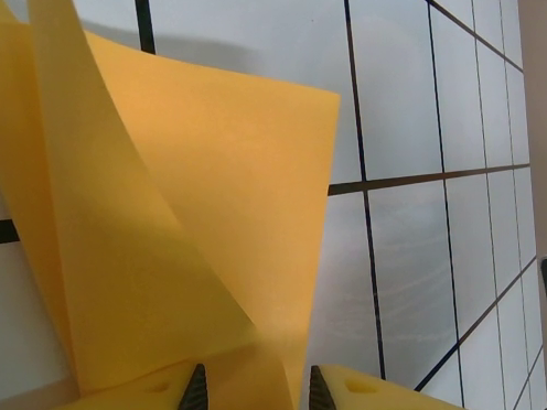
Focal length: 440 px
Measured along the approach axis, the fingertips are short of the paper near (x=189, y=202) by 2 centimeters.
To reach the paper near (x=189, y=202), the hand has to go left.
